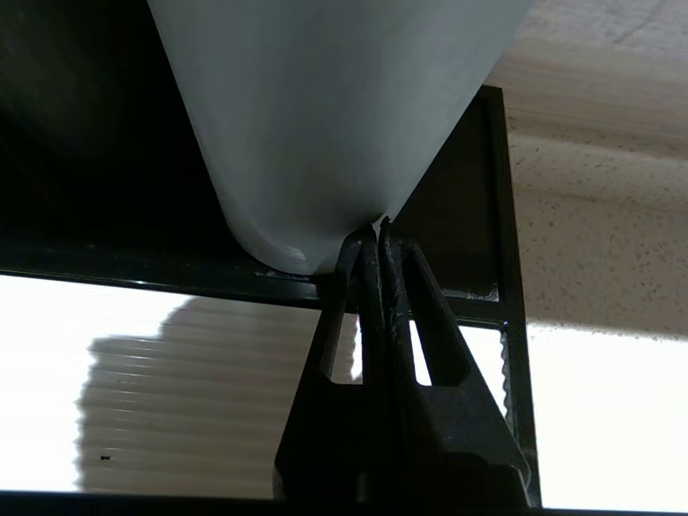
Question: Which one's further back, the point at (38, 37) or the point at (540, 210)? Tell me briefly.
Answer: The point at (540, 210) is the farther one.

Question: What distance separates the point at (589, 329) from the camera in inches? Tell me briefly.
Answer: The depth is 10 in.

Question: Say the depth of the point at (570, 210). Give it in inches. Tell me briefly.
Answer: Looks like 11 in.

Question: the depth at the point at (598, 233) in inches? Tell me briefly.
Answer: Approximately 11 in.

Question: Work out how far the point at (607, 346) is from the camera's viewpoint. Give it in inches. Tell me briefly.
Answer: 10 in or so.

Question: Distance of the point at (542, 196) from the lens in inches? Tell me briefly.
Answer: Depth: 11 in.

